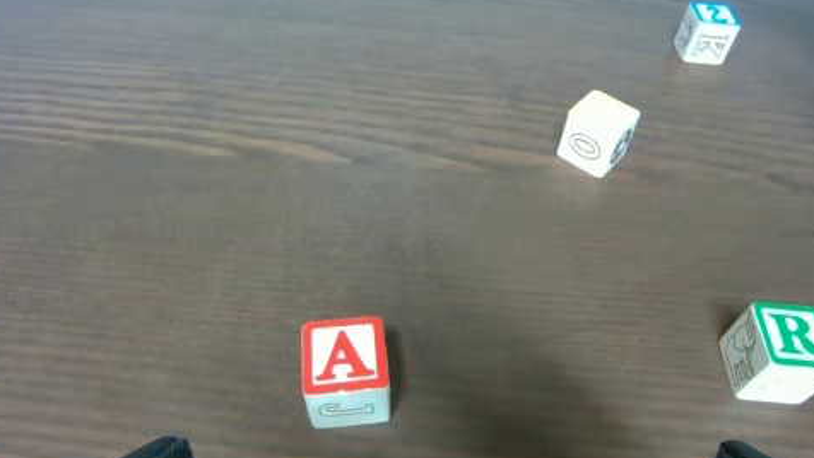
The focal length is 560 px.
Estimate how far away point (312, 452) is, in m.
0.21
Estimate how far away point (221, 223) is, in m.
0.27
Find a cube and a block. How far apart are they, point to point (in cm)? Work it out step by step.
Cube: pixel (601, 125), depth ≈ 29.0 cm
Block: pixel (778, 349), depth ≈ 21.3 cm
Offset across the image ≈ 11.7 cm
Depth offset = 29.0 - 21.3 = 7.7 cm
Straight-line distance = sqrt(offset across the image^2 + depth offset^2) = sqrt(11.7^2 + 7.7^2) = 14.0 cm
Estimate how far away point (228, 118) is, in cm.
31.7
